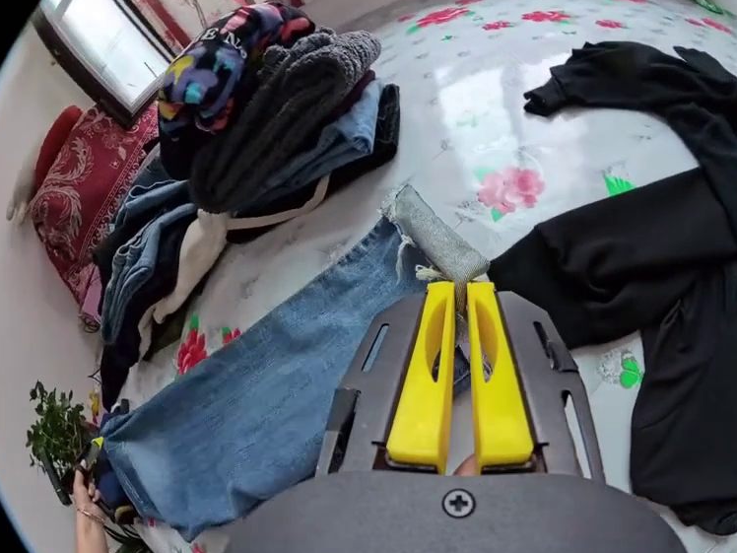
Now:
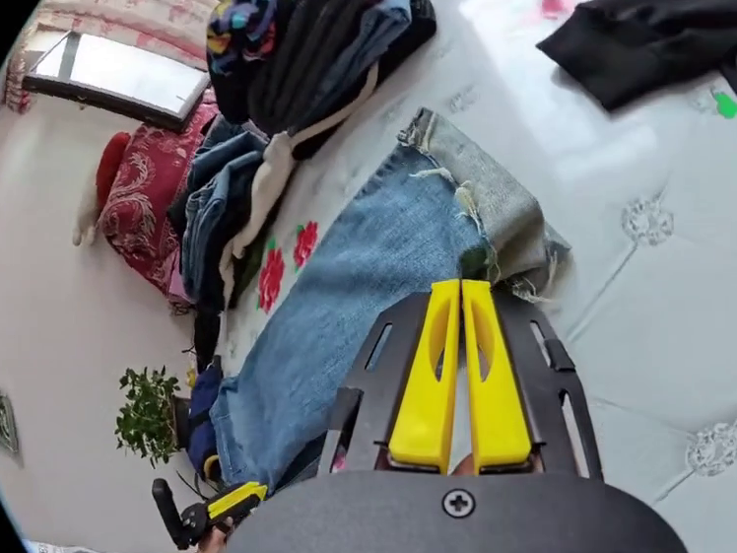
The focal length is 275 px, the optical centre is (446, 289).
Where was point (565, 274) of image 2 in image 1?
hidden
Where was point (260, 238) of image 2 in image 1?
[183, 309]
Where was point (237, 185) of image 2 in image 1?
[166, 247]
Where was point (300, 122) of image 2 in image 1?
[240, 208]
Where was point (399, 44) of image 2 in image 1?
[355, 165]
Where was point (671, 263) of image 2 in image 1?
hidden
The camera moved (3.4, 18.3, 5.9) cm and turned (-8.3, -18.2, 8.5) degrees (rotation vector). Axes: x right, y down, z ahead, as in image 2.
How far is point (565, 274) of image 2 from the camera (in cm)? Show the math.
Match in image 1: hidden, so can't triangulate
Depth by eye ~ 20.1 cm
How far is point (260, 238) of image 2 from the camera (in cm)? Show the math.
Match in image 1: (183, 309)
Lens distortion: too large to triangulate
Depth by eye ~ 65.4 cm
